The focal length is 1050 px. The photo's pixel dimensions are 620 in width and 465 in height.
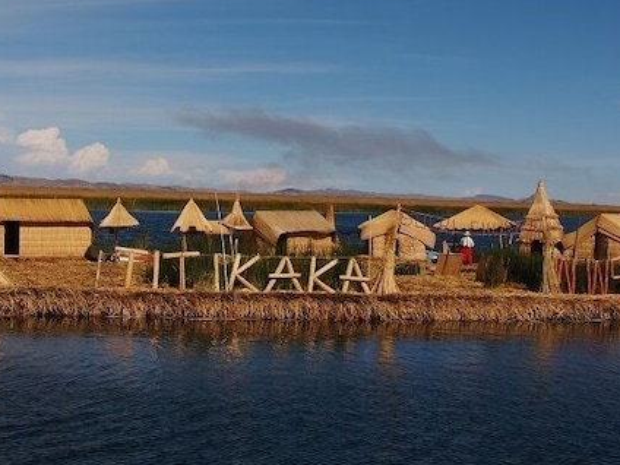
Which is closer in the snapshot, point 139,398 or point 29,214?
point 139,398

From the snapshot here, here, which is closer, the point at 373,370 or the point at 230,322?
the point at 373,370

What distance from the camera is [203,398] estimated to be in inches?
828

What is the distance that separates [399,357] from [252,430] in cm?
867

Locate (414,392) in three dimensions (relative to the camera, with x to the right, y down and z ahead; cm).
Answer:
(221, 339, 2258)

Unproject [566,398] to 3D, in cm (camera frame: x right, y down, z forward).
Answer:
(542, 350, 2263)

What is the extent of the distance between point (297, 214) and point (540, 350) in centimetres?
1765

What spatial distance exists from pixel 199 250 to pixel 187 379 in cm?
1724

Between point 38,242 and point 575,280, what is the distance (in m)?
19.8

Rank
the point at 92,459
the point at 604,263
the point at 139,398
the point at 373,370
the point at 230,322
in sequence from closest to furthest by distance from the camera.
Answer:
the point at 92,459, the point at 139,398, the point at 373,370, the point at 230,322, the point at 604,263

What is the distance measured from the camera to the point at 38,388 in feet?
69.7

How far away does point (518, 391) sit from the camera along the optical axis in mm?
23083

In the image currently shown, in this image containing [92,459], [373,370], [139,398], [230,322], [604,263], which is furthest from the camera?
[604,263]

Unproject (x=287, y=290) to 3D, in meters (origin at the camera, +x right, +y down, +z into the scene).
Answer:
(-0.72, 1.81, 33.10)

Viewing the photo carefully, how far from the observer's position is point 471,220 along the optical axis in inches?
1905

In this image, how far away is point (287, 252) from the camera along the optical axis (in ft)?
136

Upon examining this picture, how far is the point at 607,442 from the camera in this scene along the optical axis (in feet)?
63.4

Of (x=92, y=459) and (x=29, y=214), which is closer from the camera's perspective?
(x=92, y=459)

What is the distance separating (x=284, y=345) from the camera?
2780cm

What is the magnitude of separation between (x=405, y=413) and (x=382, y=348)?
290 inches

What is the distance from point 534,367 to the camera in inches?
1022

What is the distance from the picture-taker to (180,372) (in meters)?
23.5

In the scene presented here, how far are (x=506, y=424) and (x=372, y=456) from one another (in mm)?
3733
